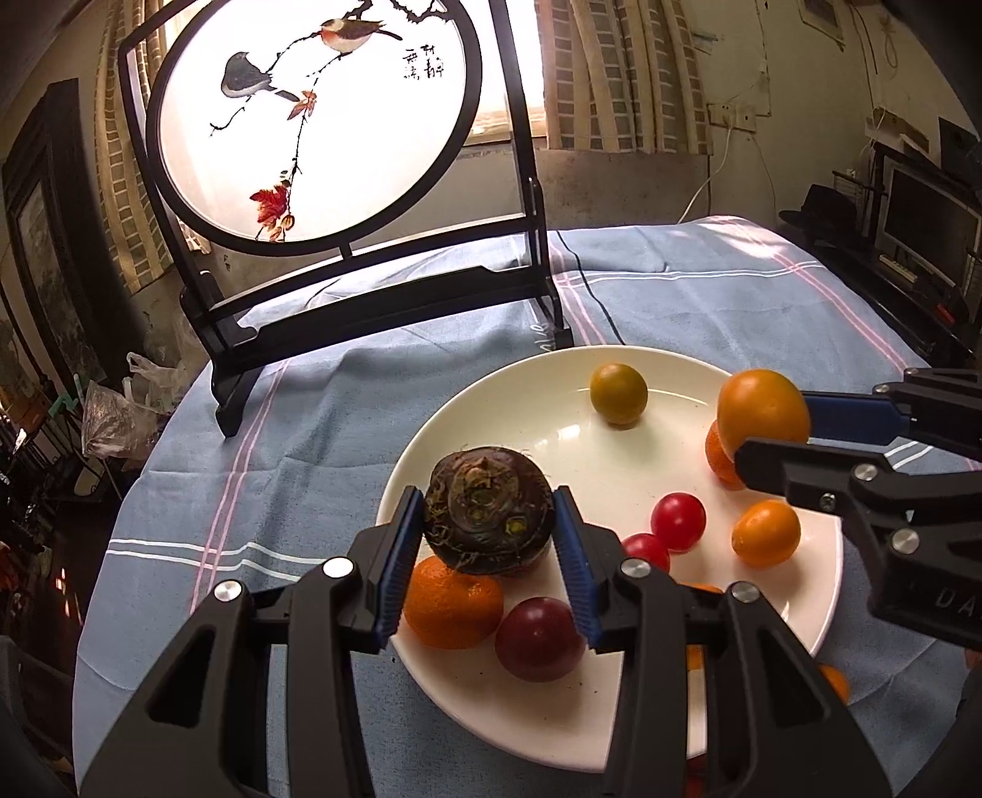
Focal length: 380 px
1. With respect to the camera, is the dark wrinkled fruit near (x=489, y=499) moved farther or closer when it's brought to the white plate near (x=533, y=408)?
Farther
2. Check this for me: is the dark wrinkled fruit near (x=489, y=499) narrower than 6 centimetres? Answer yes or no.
Yes
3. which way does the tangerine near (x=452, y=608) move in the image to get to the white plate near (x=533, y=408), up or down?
Up
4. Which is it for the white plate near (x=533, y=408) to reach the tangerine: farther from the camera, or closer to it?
Closer
